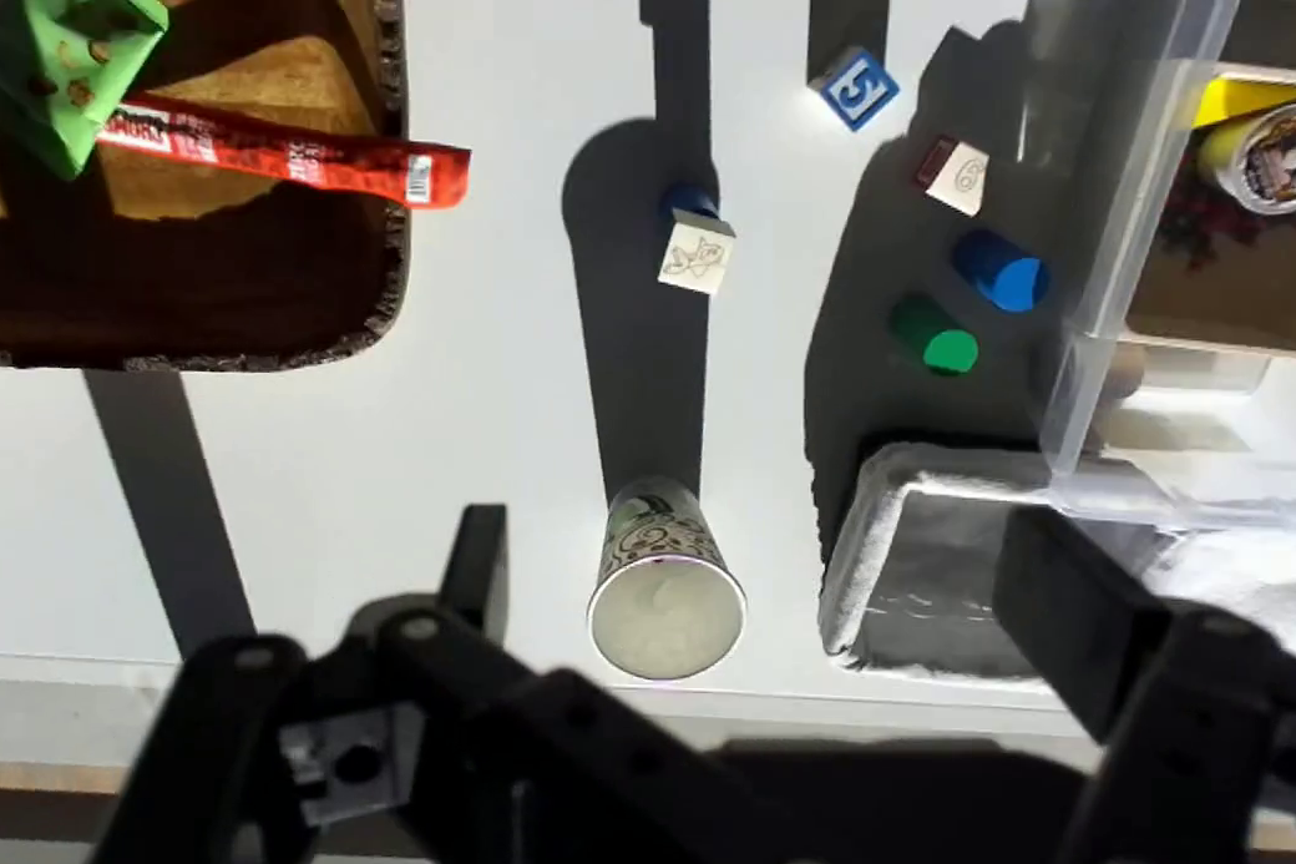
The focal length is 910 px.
<question>Would the gripper need to open less wide for the blue-and-white cube at column 856, row 90 than for the patterned paper cup at column 666, row 587?</question>
<answer>yes</answer>
<question>With x increasing to the right across the image, is the x-coordinate of the green cylinder at column 936, row 334 greater than that of the patterned paper cup at column 666, row 587?</question>
<answer>yes</answer>
<question>Which way would a fan aimed from the green cylinder at column 936, row 334 at the patterned paper cup at column 666, row 587 push the air, left or right as seen by the camera?</question>
<answer>left</answer>
<question>Sorting by position in the frame with the lowest in the image listed first, which of the red-and-white cube at column 951, row 175 or the green cylinder at column 936, row 334 comes first?</question>
<answer>the green cylinder</answer>
